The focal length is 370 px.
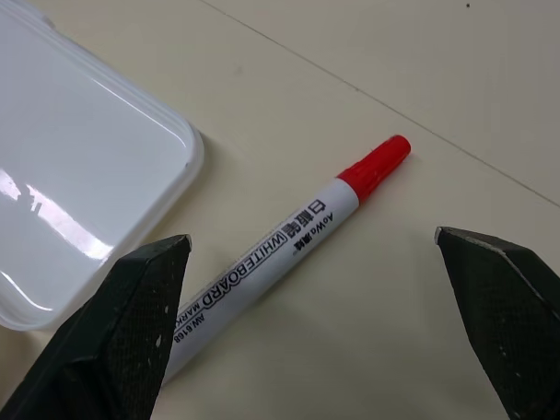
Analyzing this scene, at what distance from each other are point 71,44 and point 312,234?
5.85 inches

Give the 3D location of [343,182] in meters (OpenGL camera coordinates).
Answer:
(0.022, 0.009, -0.123)

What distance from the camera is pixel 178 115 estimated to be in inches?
5.77

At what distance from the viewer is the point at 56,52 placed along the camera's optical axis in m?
0.168

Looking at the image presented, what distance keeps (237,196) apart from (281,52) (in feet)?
0.240

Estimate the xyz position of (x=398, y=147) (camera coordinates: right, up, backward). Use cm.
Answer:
(4.3, 2.2, -13.0)

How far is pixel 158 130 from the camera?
148 millimetres

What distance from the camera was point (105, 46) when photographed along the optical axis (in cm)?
16.9

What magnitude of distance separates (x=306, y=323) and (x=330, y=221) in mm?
34

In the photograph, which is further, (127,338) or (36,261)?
(36,261)

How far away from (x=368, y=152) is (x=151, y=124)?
89mm

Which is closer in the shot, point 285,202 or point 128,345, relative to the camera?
point 128,345

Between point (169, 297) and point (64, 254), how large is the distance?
75mm

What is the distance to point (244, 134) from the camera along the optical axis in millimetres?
146

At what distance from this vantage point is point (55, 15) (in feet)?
0.585

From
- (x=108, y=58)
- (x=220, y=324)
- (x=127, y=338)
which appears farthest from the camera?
(x=108, y=58)

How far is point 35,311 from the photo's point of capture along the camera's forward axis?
0.130 metres

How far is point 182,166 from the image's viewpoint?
0.141m

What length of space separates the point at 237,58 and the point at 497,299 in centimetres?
14.0

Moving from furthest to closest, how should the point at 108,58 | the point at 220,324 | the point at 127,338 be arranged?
1. the point at 108,58
2. the point at 220,324
3. the point at 127,338

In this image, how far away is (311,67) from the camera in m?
0.157

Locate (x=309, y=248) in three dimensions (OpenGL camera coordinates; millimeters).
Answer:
(10, -13, -119)

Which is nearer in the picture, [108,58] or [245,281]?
[245,281]
